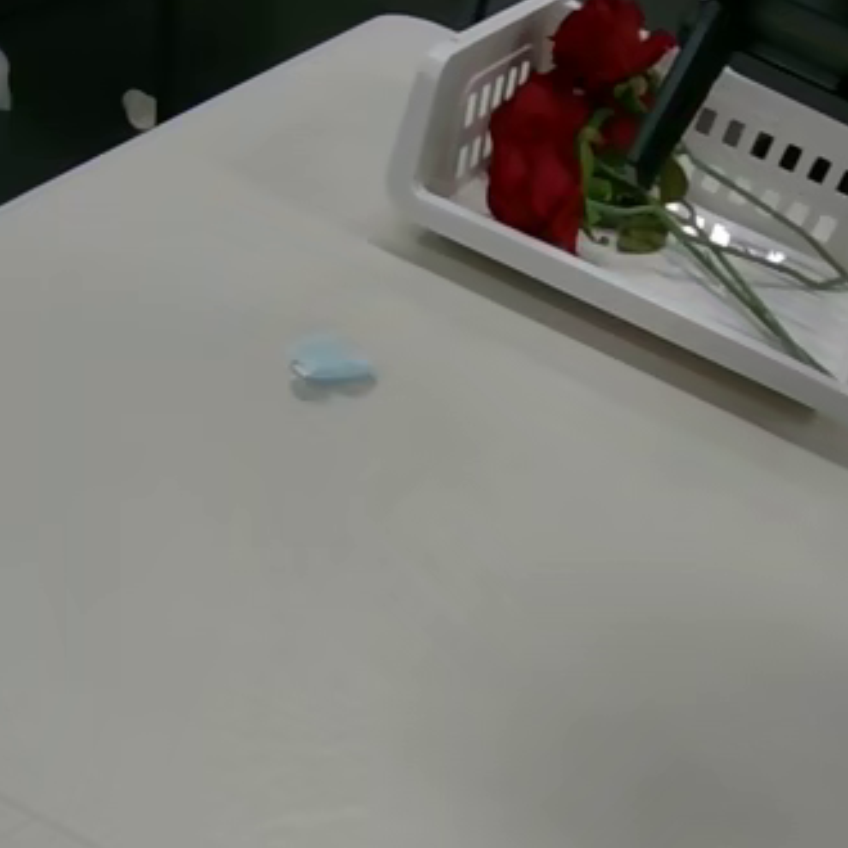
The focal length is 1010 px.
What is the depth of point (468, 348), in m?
0.621
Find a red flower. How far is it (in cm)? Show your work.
Pixel: (607, 42)
Opposite edges: (573, 83), (641, 10)
Size in the image = sqrt((641 - 573)^2 + (83 - 10)^2) = 100 px
Physical size ≈ 7.1 cm
Depth = focal length * physical size / size in the image = 1010 * 7.1 / 100 = 71.7 cm
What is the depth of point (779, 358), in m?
0.636
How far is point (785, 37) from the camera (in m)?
0.312
